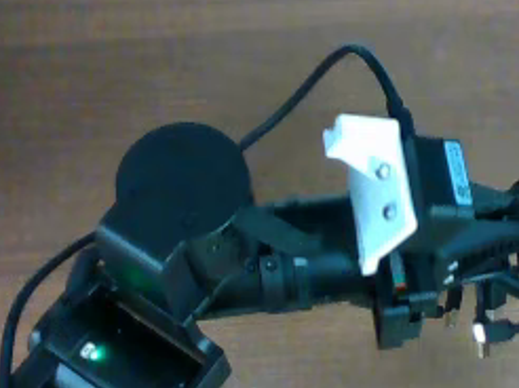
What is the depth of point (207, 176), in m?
0.405
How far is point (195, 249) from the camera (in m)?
0.402
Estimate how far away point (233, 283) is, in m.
0.470
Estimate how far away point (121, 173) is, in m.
0.405
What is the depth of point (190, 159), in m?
0.408
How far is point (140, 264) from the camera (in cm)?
39.2
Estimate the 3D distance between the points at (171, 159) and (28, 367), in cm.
12.4
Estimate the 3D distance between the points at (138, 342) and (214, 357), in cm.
3.6
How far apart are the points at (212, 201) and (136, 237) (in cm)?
3.4
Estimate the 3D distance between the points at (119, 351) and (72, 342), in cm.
2.2
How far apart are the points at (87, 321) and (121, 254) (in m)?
0.075
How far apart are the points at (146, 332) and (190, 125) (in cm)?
11.0
